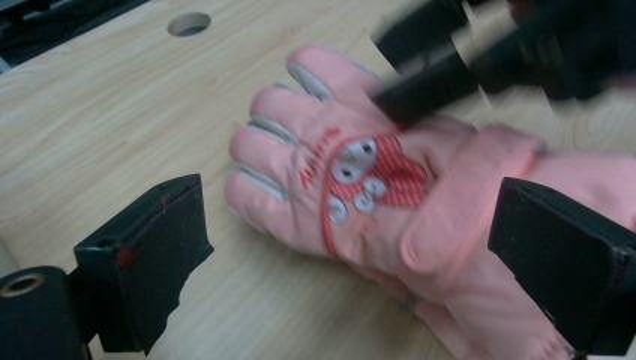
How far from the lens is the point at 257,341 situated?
0.598 feet

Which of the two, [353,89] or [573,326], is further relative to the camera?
[353,89]

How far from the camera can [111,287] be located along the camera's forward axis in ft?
0.203

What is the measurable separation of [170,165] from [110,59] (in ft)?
0.581

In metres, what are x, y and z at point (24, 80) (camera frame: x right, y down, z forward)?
(-0.297, -0.102, 0.328)

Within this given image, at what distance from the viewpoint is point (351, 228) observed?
5.96 inches

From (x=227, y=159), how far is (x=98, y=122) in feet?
0.438

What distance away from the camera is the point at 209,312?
0.631 ft

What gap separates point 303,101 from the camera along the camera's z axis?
17.6 centimetres

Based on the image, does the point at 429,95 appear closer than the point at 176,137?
Yes

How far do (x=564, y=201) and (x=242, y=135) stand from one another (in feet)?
0.523

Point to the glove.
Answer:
[338,171]

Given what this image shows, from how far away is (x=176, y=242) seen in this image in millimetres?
81

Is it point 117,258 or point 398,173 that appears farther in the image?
point 398,173

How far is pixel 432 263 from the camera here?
12.3 cm

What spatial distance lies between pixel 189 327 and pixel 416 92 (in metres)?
0.176

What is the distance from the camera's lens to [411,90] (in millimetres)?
130

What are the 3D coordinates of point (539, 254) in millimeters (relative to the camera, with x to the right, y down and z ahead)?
(51, 17, 74)
